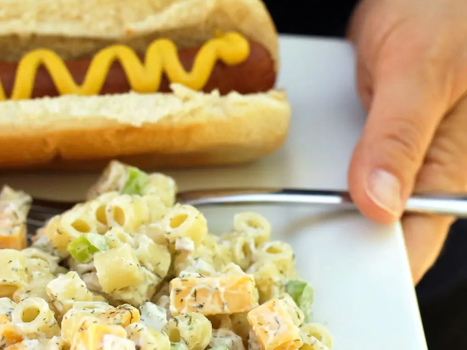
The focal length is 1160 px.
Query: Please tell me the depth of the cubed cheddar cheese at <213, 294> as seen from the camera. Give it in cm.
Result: 36.9 cm
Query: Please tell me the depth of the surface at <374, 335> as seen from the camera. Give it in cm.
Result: 39.0 cm
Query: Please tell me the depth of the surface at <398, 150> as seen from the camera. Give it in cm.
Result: 44.3 cm
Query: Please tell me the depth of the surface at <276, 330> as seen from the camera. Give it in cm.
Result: 35.8 cm
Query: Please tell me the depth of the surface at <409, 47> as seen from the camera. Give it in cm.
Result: 47.4 cm
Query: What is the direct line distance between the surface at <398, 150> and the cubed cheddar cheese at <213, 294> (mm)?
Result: 116 mm
